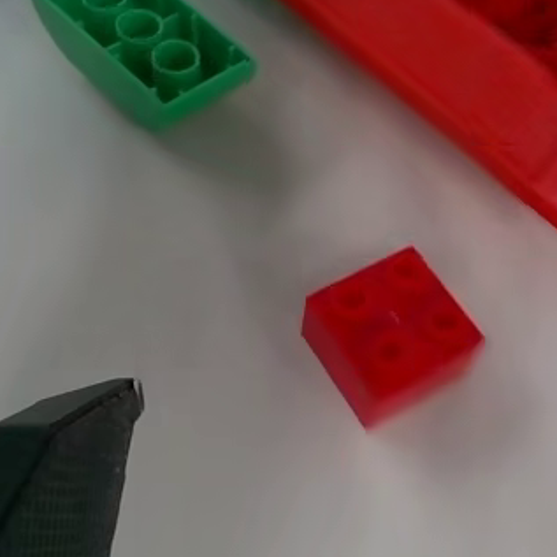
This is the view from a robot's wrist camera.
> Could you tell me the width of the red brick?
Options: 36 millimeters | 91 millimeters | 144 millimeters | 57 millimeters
36 millimeters
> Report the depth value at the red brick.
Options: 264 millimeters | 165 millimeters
165 millimeters
